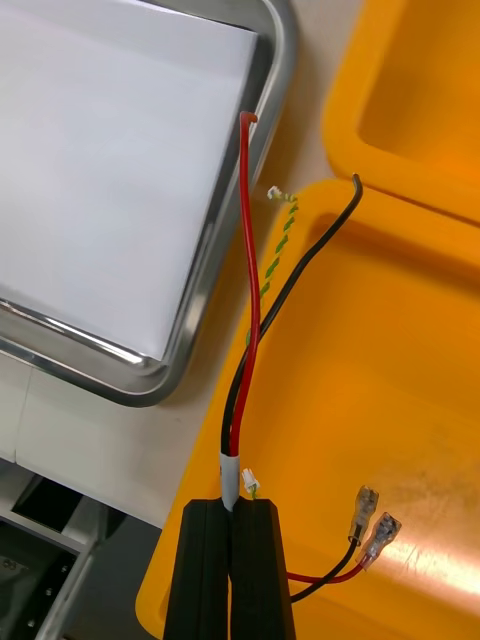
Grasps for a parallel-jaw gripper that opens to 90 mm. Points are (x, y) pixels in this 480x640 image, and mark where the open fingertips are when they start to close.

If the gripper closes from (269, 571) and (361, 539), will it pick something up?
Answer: Yes

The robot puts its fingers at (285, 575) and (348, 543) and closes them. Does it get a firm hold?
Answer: Yes

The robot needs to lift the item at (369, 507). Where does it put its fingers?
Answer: [[281, 569], [369, 550]]

